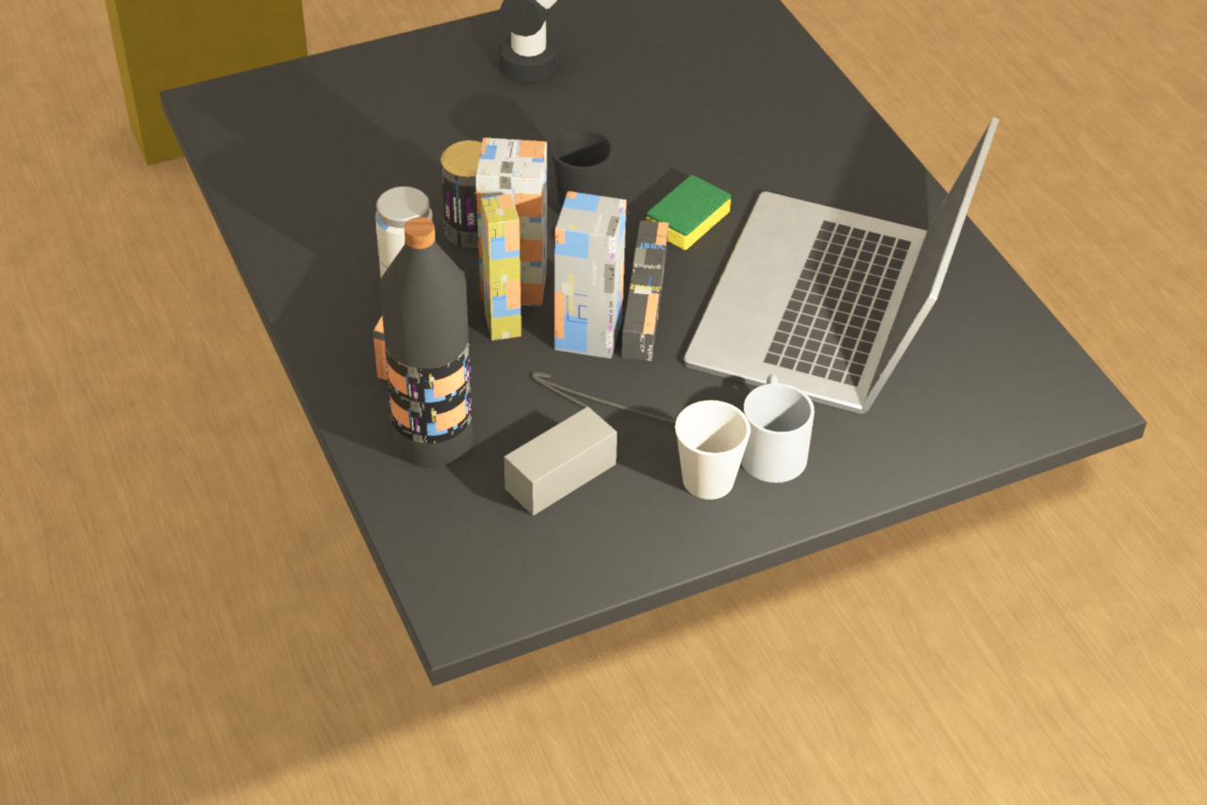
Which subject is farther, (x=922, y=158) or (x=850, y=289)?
(x=922, y=158)

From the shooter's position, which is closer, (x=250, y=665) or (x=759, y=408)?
(x=759, y=408)

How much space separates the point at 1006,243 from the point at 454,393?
179.5 cm

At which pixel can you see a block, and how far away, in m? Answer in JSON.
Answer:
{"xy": [560, 460], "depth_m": 2.039}

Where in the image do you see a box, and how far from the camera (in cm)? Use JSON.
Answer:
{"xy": [589, 273], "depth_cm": 213.0}

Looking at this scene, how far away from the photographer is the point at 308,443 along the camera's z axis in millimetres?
3179

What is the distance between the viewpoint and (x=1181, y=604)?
2.982 meters

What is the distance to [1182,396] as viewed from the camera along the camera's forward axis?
10.801 ft

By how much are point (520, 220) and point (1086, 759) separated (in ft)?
4.048

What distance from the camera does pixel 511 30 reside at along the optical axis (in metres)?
2.522

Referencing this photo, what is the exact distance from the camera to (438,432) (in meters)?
2.059

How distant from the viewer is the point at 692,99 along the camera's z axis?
2557 millimetres

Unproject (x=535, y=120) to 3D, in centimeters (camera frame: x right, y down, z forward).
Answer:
(-9.0, -37.0, 252.0)

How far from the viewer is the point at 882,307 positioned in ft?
7.443

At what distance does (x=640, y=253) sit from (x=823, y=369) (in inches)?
10.38

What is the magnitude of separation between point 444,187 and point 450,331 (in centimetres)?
37.8

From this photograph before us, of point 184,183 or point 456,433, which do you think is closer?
point 456,433

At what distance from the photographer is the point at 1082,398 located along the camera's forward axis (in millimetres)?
2191

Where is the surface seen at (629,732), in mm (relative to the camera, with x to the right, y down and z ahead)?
(38, 482, 2801)
